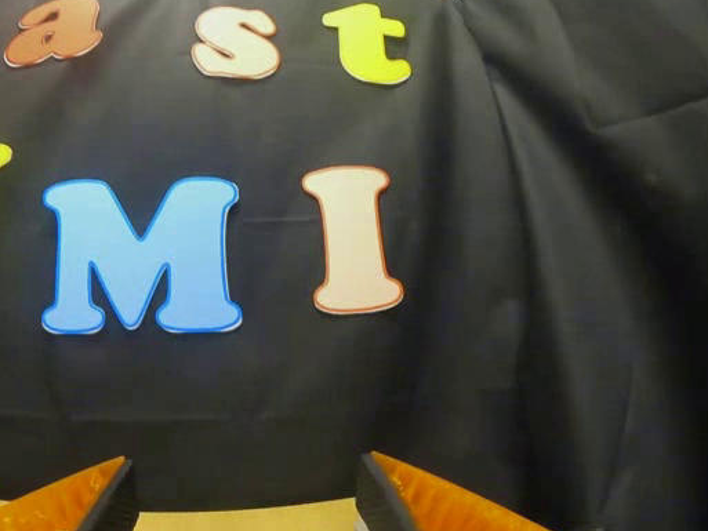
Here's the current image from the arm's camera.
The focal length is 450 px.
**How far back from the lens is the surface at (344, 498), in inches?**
About 28.3 in.

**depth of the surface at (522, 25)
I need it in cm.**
About 87.2 cm.

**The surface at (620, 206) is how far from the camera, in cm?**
About 66.0 cm.

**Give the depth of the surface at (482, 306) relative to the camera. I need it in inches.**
About 31.6 in.

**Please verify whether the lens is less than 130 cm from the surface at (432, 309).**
Yes.

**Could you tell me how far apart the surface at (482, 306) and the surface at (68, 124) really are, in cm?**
About 86.6 cm.

